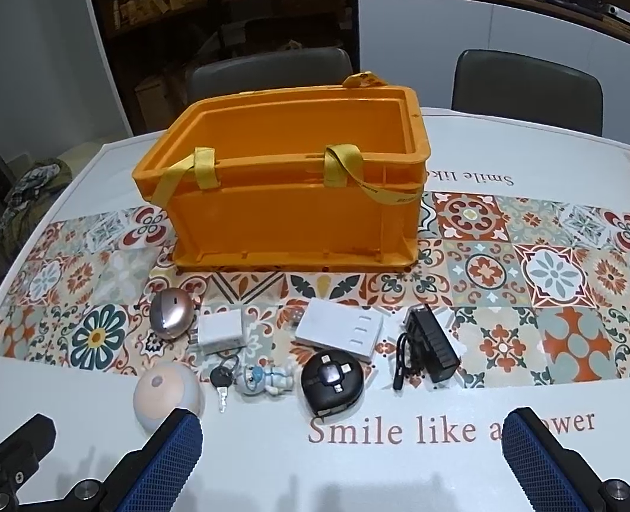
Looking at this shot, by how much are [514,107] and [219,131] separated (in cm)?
60.8

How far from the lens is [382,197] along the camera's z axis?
0.323 metres

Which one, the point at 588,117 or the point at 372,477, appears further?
the point at 588,117

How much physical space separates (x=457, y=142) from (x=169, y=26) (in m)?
1.411

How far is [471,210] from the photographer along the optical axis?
466 millimetres

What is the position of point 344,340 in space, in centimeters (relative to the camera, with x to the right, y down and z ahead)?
(2.7, 7.8, 33.2)

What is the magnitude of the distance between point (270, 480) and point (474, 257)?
12.99 inches

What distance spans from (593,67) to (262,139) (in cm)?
118.6

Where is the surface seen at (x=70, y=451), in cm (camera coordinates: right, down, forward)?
(-27.3, 19.5, 28.9)

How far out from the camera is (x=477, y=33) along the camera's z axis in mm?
879

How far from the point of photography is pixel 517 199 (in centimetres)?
47.9

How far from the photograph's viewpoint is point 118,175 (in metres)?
0.668

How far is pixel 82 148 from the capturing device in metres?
1.526

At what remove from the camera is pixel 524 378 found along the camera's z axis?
11.59 inches

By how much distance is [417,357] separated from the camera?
1.024 feet

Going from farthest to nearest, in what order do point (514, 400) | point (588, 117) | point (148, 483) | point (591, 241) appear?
point (588, 117)
point (591, 241)
point (514, 400)
point (148, 483)

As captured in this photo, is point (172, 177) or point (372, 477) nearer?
point (372, 477)

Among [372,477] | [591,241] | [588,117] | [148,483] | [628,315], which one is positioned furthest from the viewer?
[588,117]

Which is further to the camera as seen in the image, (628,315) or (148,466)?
(628,315)

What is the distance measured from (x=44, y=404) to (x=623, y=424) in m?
0.650

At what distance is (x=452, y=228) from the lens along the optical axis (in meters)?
0.445

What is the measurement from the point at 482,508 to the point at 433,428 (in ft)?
0.277

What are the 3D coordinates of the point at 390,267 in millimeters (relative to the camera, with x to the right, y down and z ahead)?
(85, 12, 407)
